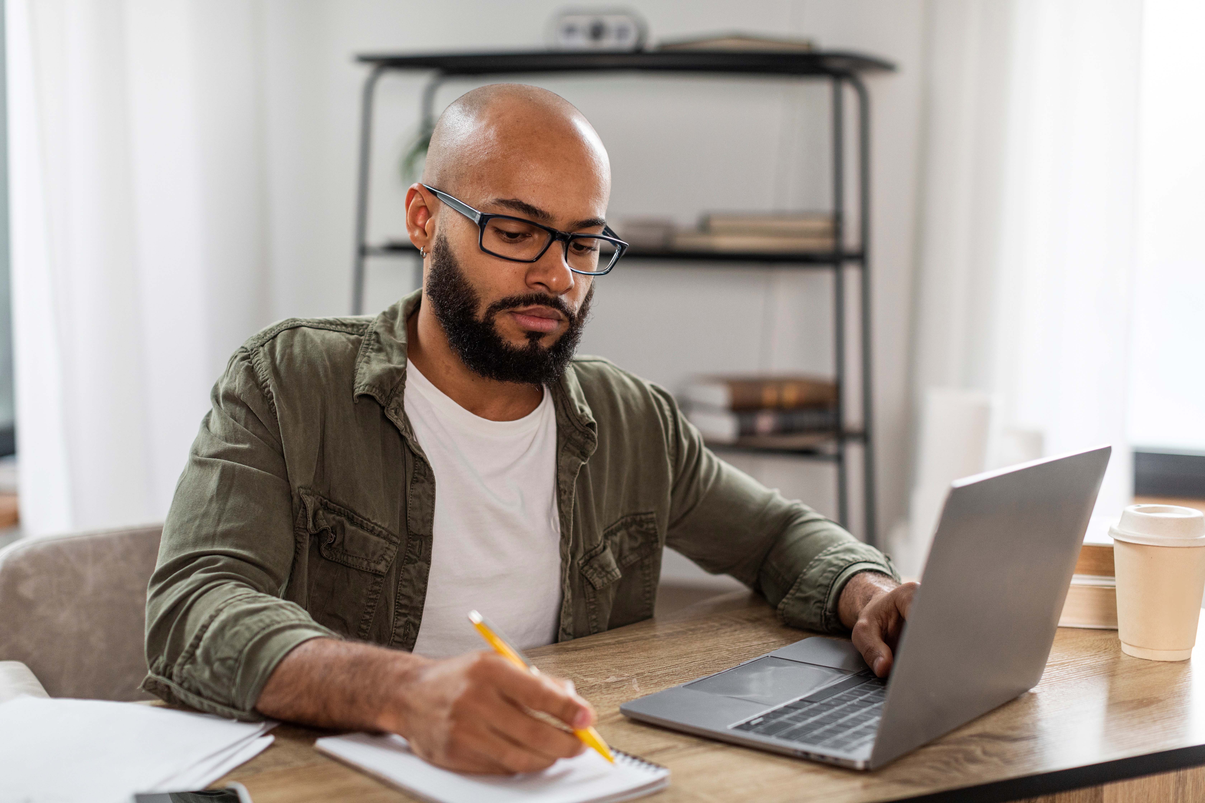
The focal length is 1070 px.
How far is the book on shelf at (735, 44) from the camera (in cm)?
267.8
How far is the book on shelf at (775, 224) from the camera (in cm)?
273.0
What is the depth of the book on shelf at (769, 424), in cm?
277.5
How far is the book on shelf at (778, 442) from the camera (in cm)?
273.8
